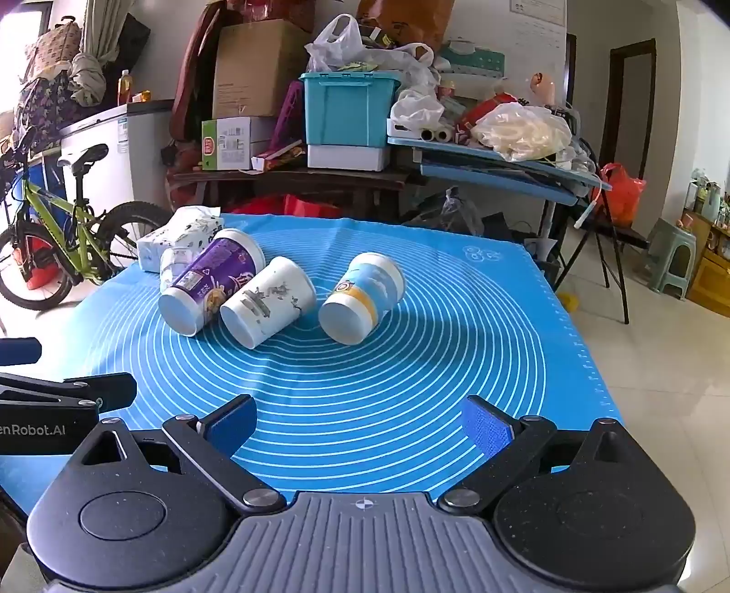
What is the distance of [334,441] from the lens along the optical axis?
231mm

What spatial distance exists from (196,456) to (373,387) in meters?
0.22

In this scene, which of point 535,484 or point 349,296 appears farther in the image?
point 349,296

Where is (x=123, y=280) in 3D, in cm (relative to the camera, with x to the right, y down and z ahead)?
(-35.4, -5.9, 41.1)

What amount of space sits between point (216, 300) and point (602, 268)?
1954 mm

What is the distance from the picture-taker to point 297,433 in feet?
0.77

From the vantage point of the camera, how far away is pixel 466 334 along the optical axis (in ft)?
1.15

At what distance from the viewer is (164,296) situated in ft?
0.96

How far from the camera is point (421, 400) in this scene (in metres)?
0.27

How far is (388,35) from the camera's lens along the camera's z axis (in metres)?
0.86

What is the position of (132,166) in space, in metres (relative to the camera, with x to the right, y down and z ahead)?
(-0.947, -0.633, 1.056)

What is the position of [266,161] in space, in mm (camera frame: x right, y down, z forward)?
(-335, -549, 1055)

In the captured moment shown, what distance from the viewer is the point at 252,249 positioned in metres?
0.37

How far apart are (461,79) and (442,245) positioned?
102.0cm

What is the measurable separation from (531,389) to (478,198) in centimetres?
112.4

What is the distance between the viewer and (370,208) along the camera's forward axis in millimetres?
1180

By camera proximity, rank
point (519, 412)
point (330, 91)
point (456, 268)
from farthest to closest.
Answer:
1. point (330, 91)
2. point (456, 268)
3. point (519, 412)

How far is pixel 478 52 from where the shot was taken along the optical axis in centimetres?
105.6

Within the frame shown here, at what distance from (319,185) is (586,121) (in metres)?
2.93

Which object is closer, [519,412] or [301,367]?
[519,412]

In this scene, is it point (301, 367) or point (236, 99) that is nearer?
point (301, 367)

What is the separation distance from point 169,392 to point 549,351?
37.5cm

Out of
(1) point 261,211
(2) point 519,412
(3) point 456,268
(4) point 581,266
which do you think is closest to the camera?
(2) point 519,412
